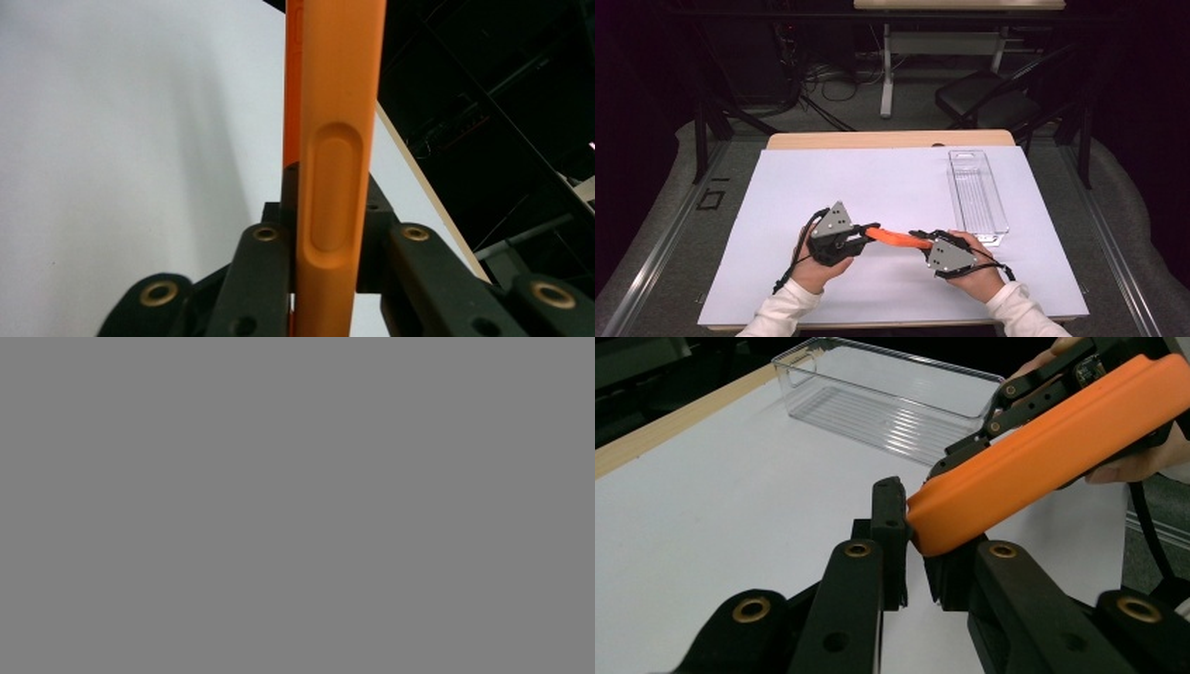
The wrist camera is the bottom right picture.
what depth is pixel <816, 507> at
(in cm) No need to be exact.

31 cm

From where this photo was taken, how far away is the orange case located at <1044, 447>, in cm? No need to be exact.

8 cm

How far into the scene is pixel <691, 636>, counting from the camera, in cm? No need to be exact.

22 cm

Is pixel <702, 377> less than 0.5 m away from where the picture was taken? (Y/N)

N

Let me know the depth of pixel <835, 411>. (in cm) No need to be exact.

42 cm

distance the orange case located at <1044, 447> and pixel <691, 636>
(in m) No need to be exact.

0.26 m

